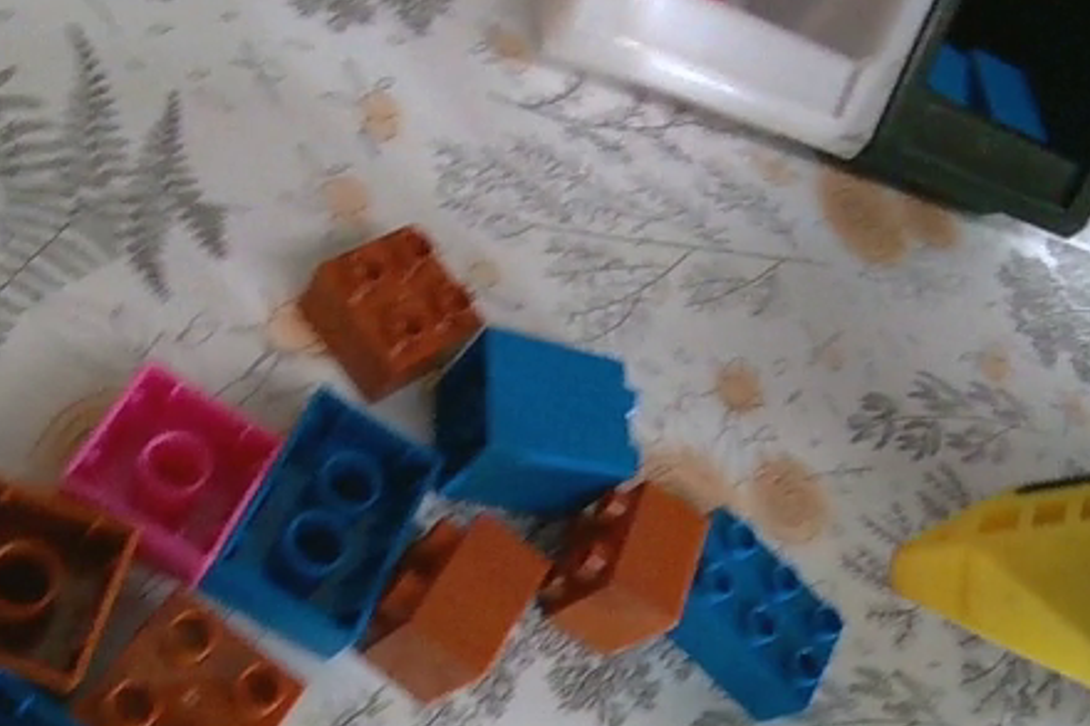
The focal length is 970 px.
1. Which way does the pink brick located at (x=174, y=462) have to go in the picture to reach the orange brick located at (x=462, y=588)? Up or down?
down
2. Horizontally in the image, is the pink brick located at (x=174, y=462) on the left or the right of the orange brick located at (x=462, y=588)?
left
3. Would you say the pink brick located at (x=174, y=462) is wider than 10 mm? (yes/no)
yes
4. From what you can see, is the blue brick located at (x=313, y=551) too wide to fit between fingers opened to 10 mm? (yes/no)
yes
